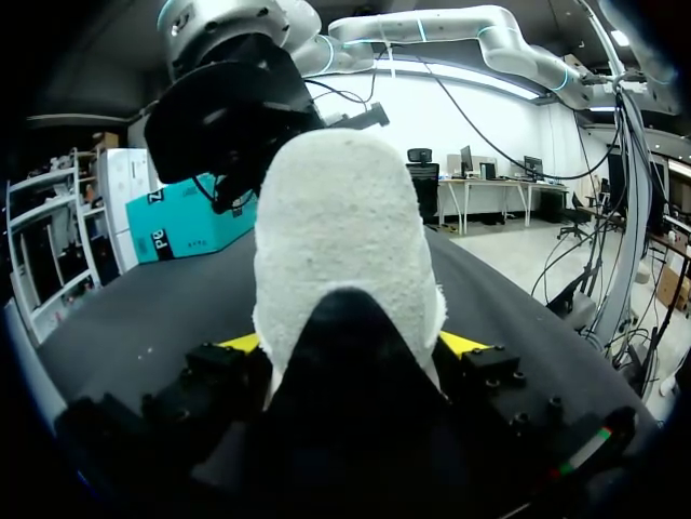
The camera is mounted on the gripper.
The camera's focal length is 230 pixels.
Any idea how far the surface at (346, 83) is from the surface at (470, 355) (mm)?
3559 mm
I'd like to know which is nearer the camera: the surface at (249, 330) or the surface at (346, 83).
the surface at (249, 330)
What's farther from the viewpoint: the surface at (479, 177) or the surface at (157, 227)?
the surface at (479, 177)
Tell me the distance between the camera and the surface at (436, 258). Measure in mm.
268 mm
Say how far the surface at (479, 177) is from the surface at (236, 102). Measure in mm.
3455 mm
Along the viewing direction, how far away is the surface at (470, 355) (mm)?
70 mm
